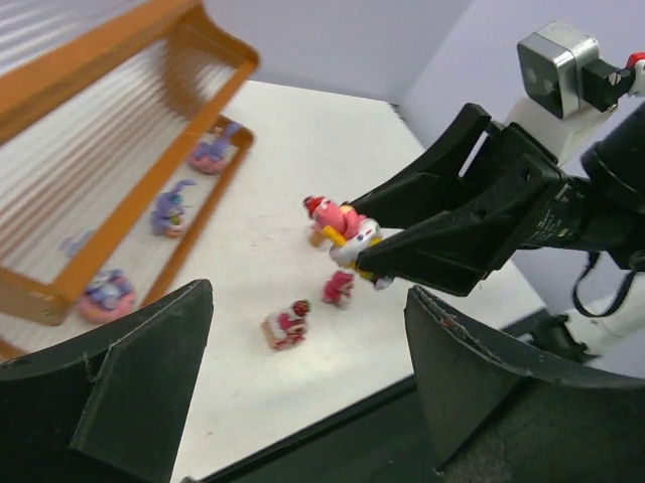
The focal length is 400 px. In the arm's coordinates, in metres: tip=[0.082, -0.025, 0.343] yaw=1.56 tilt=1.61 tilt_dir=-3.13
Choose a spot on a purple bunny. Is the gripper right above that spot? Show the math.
Purple bunny: at (168, 211)
Where the gripper would land: (156, 472)
Gap right in the picture ~ -0.072 m (as if seen from straight overhead; perspective puts the point's pixel right of the landing spot)
Gap up in the picture ~ 0.280 m
Picture right, in the arm's axes = (cos(yaw), sin(yaw)) = (cos(1.56), sin(1.56)) = (0.011, 1.000)
Picture up, in the arm's axes = (-sin(yaw), cos(yaw)) = (-1.000, 0.011)
Move = gap right * picture right + gap up * picture up = -0.072 * (0.011, 1.000) + 0.280 * (-1.000, 0.011) = (-0.281, -0.069) m
New position = tip + move = (0.082, -0.025) + (-0.281, -0.069) = (-0.199, -0.094) m
Distance to move = sqrt((-0.281)**2 + (-0.069)**2) = 0.289 m
Lined up (within 0.02 m)? 0.289 >= 0.02, so no
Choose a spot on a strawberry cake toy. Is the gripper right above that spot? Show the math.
Strawberry cake toy: at (285, 327)
Where the gripper would land: (156, 472)
Gap right in the picture ~ 0.102 m
Gap up in the picture ~ 0.164 m
Picture right, in the arm's axes = (cos(yaw), sin(yaw)) = (cos(1.56), sin(1.56)) = (0.011, 1.000)
Picture up, in the arm's axes = (-sin(yaw), cos(yaw)) = (-1.000, 0.011)
Move = gap right * picture right + gap up * picture up = 0.102 * (0.011, 1.000) + 0.164 * (-1.000, 0.011) = (-0.163, 0.104) m
New position = tip + move = (0.082, -0.025) + (-0.163, 0.104) = (-0.081, 0.079) m
Distance to move = sqrt((-0.163)**2 + 0.104**2) = 0.193 m
Lined up (within 0.02 m)? 0.193 >= 0.02, so no
